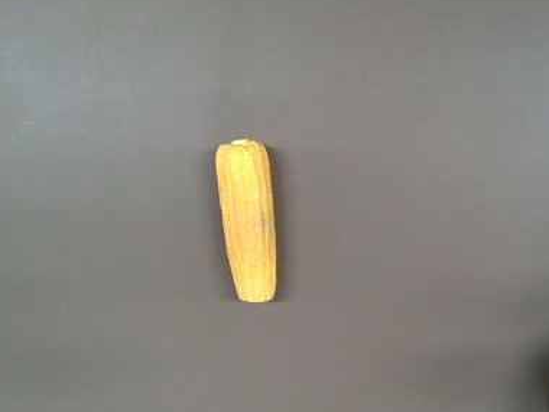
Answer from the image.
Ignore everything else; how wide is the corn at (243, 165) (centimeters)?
I'd estimate 4.8 cm.
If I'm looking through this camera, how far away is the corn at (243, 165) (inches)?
Looks like 20.0 in.
